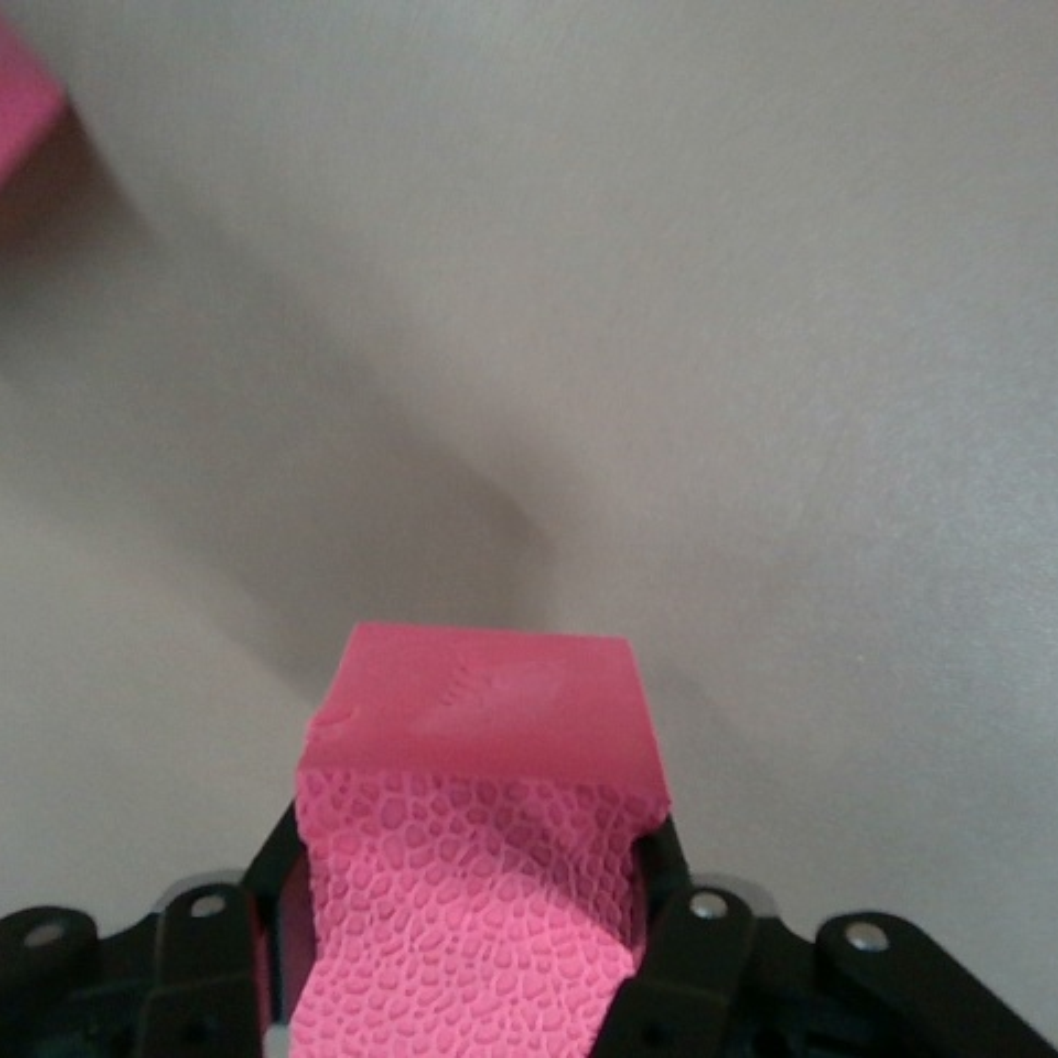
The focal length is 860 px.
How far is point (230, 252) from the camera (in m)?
0.213
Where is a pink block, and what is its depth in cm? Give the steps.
Pixel: (479, 776)
Edges: (308, 840), (632, 846)
Span in the image = sqrt((632 - 308)**2 + (846 - 840)**2) = 324 px
Actual span ~ 5.1 cm
Distance = focal length * actual span / span in the image = 860 * 5.1 / 324 = 13.5 cm
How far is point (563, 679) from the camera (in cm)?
17.2
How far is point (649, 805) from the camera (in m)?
0.136
